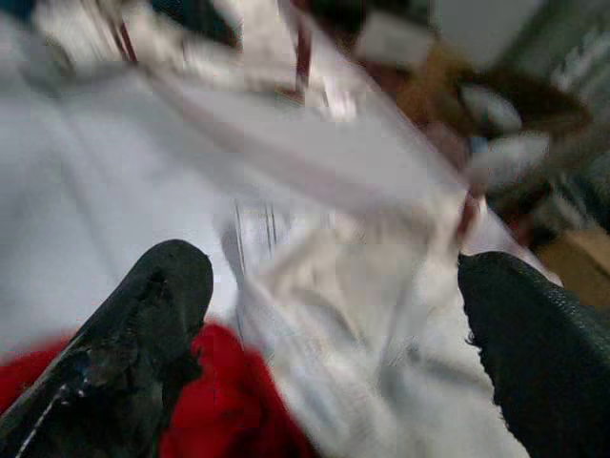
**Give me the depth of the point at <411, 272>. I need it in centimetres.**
Around 33.4cm.

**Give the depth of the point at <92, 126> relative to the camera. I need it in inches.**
The point at <92, 126> sits about 15.1in away.

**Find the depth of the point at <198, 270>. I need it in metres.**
The depth is 0.095m.

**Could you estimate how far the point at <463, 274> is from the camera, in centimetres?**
It's roughly 10.0cm from the lens.

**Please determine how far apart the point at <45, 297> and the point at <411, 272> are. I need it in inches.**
approx 10.9in

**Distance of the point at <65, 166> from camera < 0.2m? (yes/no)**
no

